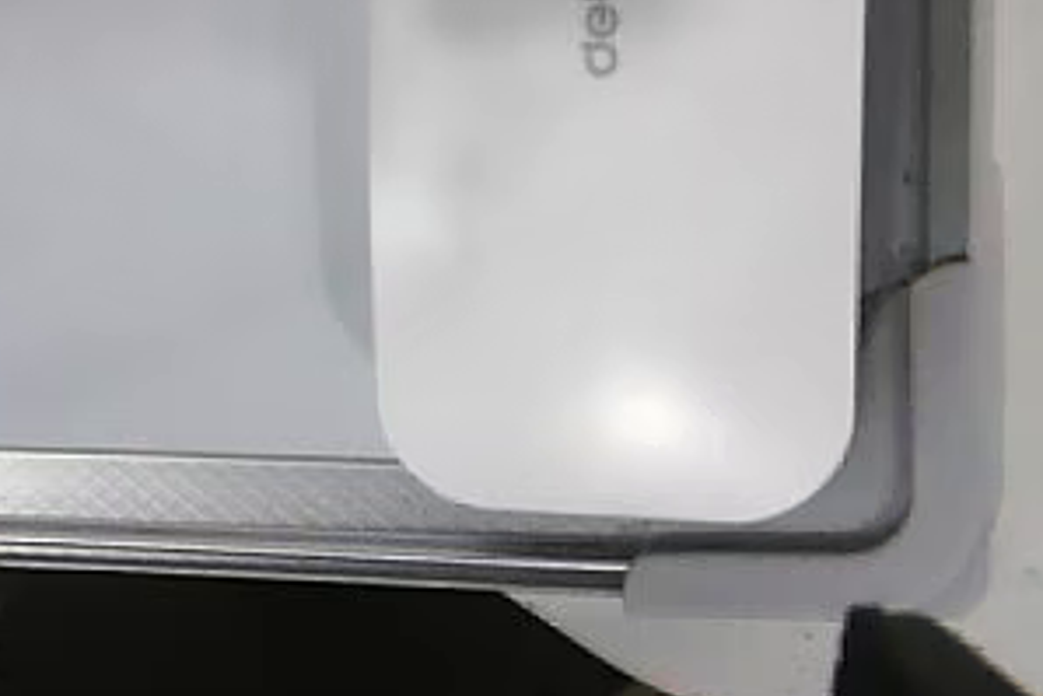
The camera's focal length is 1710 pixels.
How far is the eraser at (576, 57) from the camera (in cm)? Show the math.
True size ≈ 6.2 cm
Opposite edges: (373, 56), (863, 59)
Size in pixels = √((863 − 373)² + (59 − 56)²) = 490 px
Distance from the camera = focal length × true size / size in pixels = 1710 × 6.2 / 490 = 21.6 cm
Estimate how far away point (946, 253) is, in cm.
23.5
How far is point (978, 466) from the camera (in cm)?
23.3
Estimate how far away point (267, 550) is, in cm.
26.2
